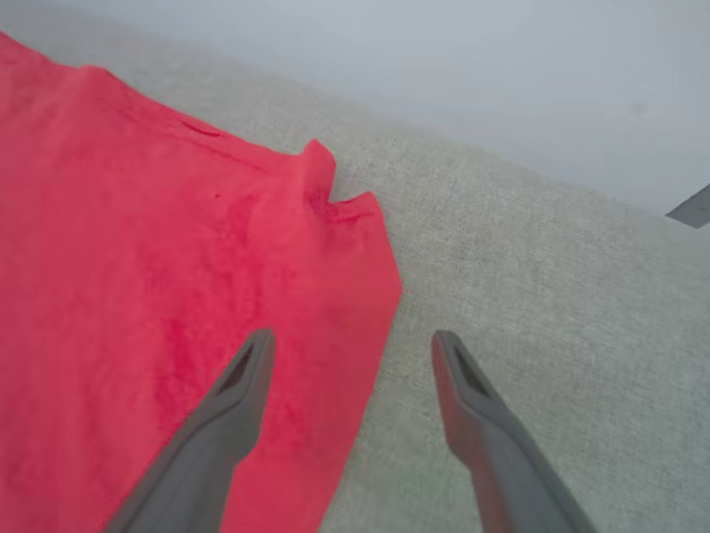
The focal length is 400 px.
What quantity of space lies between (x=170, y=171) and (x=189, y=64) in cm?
9.3

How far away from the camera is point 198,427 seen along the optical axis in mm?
73

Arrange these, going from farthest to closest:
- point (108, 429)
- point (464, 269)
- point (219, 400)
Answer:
point (464, 269), point (108, 429), point (219, 400)

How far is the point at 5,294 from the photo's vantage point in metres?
0.201

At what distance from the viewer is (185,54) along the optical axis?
0.287 metres

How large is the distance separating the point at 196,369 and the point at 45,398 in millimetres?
72

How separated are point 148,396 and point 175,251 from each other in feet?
0.261

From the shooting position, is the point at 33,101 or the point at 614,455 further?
the point at 33,101

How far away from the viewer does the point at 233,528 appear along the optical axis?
17.0cm

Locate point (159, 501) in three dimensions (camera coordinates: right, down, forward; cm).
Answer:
(-3.0, 3.6, 5.9)

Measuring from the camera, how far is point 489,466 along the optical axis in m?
0.073

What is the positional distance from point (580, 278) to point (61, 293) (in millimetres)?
292

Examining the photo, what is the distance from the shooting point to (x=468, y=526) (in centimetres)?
17.8

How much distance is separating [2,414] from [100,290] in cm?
7.1

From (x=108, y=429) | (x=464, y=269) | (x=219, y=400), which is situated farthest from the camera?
(x=464, y=269)

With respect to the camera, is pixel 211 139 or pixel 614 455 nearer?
pixel 614 455

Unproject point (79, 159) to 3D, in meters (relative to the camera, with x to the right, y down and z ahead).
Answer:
(-0.170, -0.066, 0.239)

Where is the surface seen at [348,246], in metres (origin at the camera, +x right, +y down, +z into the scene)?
(-0.004, -0.011, 0.226)

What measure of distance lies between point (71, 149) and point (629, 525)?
0.368 m

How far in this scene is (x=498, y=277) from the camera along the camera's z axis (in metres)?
0.231

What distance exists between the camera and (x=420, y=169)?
26.1cm

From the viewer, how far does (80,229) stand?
0.221 metres
